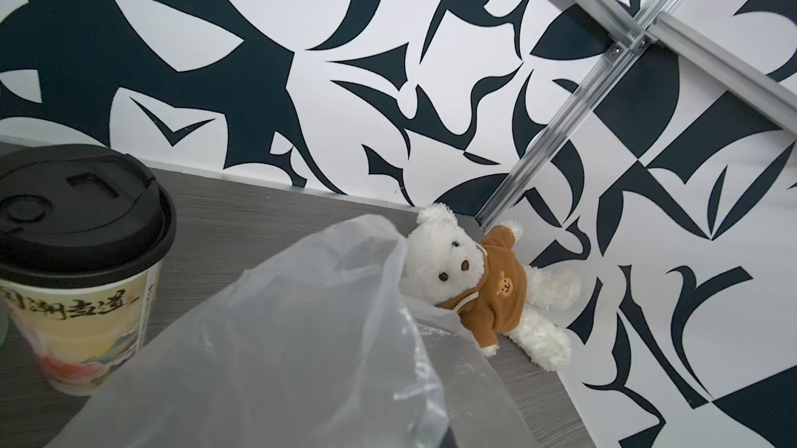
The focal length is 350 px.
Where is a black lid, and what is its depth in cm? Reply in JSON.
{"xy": [63, 217], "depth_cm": 17.3}
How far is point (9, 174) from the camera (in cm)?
16.9
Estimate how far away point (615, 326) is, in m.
0.60
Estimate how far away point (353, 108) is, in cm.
52.4
